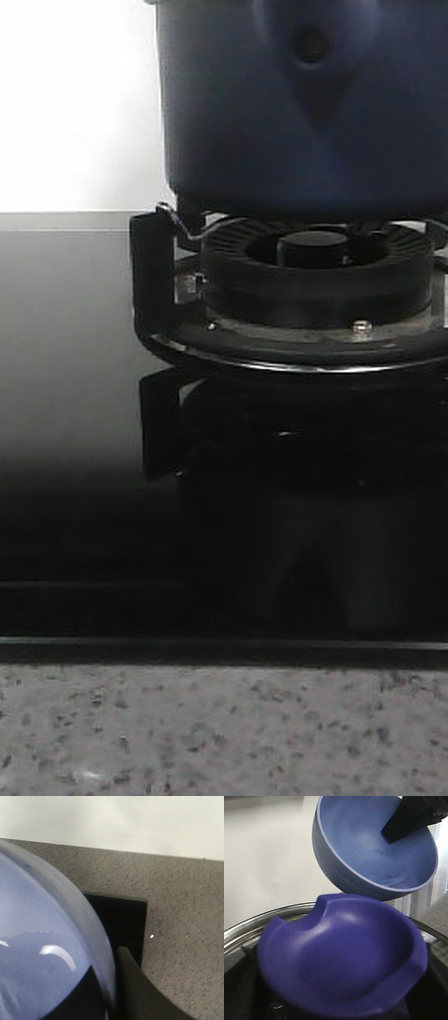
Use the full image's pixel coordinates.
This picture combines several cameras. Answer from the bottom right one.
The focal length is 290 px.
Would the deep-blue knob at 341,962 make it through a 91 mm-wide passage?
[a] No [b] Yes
[b] Yes
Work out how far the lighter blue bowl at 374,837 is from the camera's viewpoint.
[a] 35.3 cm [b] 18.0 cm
[a] 35.3 cm
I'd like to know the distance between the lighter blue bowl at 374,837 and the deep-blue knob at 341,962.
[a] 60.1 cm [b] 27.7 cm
[b] 27.7 cm
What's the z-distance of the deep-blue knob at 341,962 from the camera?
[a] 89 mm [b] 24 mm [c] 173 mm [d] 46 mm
[a] 89 mm
